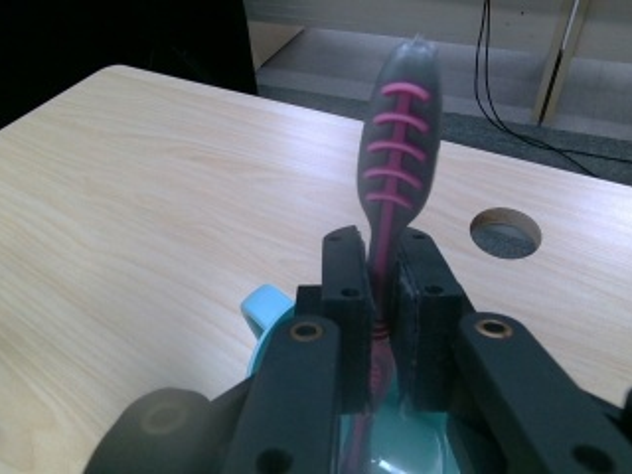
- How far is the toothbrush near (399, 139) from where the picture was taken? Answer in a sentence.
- Relative to the camera, the toothbrush near (399, 139) sits at a depth of 0.081 meters.
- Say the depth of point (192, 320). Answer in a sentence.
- The depth of point (192, 320) is 0.297 meters.
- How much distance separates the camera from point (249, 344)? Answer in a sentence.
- From the lens, point (249, 344) is about 0.278 meters away.
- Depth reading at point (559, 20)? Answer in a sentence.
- The z-distance from the camera to point (559, 20) is 1.144 meters.
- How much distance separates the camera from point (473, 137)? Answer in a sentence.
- The camera is separated from point (473, 137) by 1.394 meters.
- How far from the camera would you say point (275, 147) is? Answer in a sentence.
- Point (275, 147) lies at roughly 0.416 meters from the camera.
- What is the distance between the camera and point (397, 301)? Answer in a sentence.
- Looking through the camera, point (397, 301) is about 0.089 meters away.
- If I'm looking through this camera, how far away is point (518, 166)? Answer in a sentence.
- The distance from the camera to point (518, 166) is 0.352 meters.
